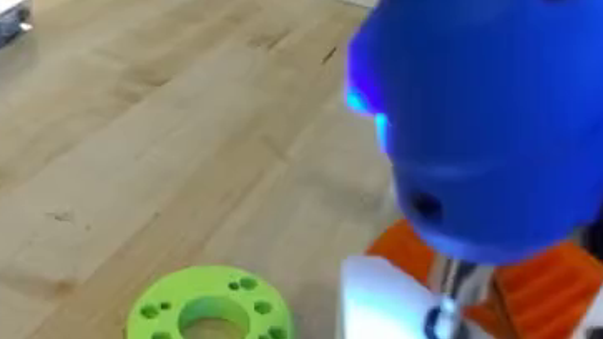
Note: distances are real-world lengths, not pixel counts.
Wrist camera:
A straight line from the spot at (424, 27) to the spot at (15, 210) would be 37.1cm long.
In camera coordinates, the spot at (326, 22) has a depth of 72.5cm.
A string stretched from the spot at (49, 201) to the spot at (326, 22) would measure 42.5cm.
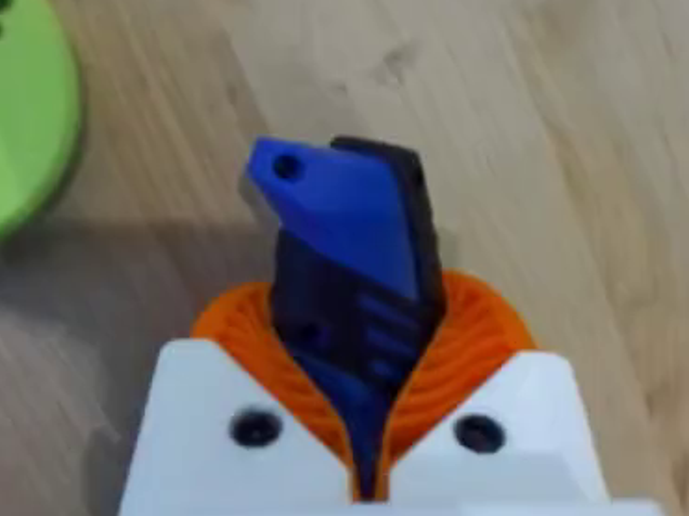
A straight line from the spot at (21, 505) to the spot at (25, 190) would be 9.4cm long.
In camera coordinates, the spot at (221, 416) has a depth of 13.9cm.
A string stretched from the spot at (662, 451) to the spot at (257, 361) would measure 18.7cm.
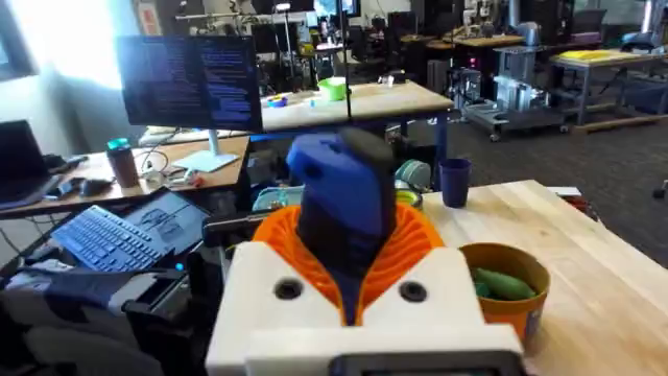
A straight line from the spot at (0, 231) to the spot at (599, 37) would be 502.2cm long.
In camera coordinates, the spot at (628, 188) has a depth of 255.7cm.
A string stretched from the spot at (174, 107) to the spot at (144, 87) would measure 13.8cm.
